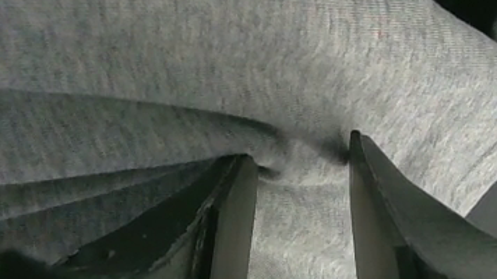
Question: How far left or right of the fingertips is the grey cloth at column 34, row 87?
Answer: Left 5.0 cm

